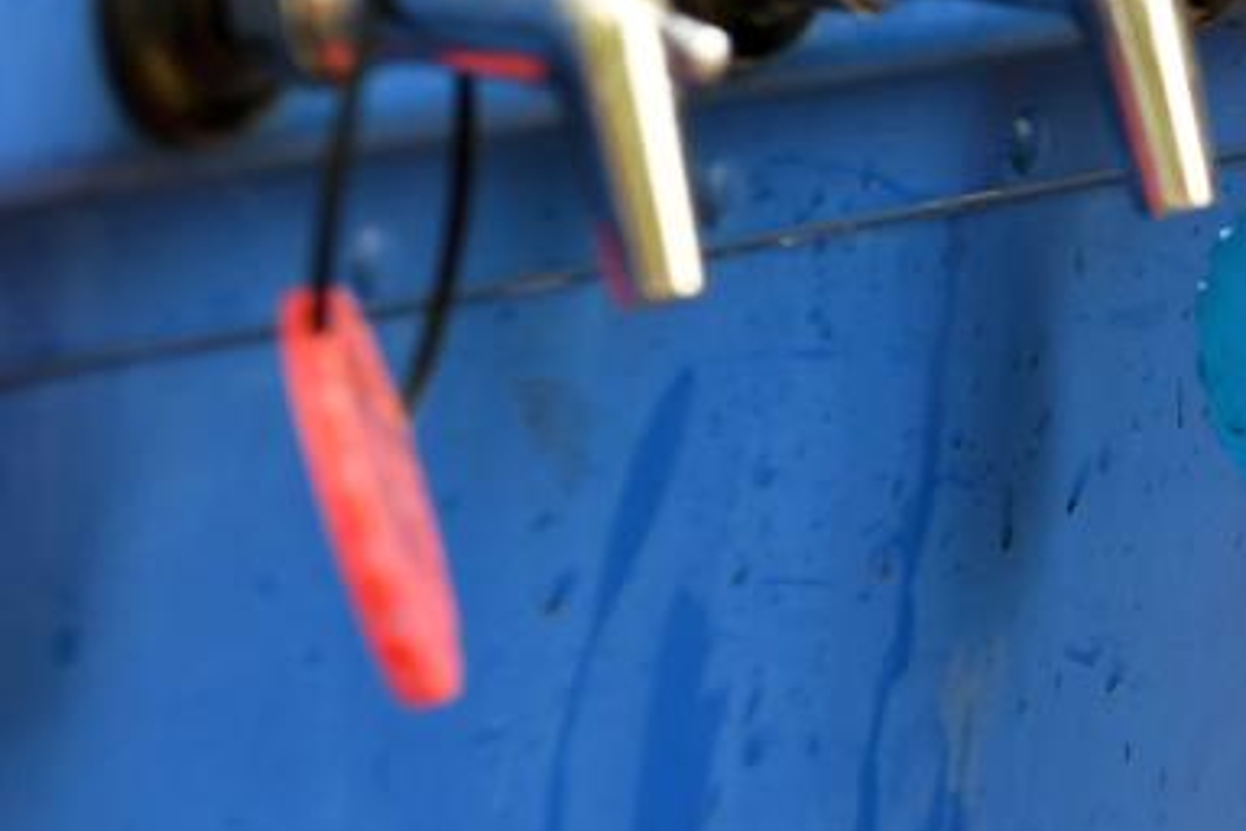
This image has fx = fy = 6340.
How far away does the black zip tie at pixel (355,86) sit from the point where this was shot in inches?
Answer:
41.5 in
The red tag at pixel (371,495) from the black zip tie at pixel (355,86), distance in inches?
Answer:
2.7 in
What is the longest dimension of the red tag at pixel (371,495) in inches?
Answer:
2.8 in
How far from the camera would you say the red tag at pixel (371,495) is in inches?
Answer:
41.1 in
